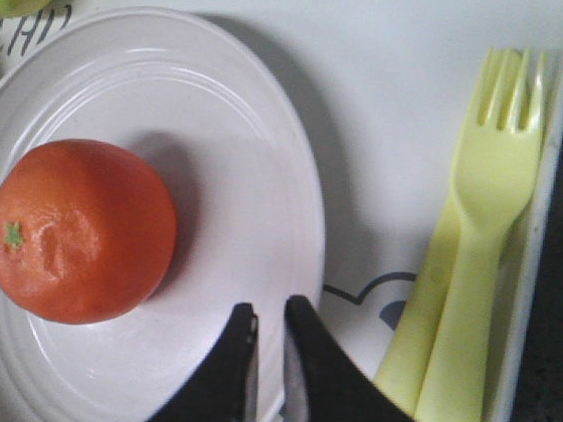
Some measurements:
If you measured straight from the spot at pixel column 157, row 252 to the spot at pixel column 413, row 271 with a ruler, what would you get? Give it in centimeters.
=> Roughly 9.1 centimeters.
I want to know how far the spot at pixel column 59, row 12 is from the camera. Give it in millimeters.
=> Its depth is about 258 millimeters.
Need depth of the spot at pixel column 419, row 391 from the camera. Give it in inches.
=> Around 6.4 inches.
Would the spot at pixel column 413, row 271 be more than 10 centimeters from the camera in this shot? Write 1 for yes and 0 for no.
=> 1
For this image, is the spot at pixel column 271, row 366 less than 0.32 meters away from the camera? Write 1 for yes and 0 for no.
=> 1
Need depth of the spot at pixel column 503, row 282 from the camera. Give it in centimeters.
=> 15.7 centimeters from the camera.
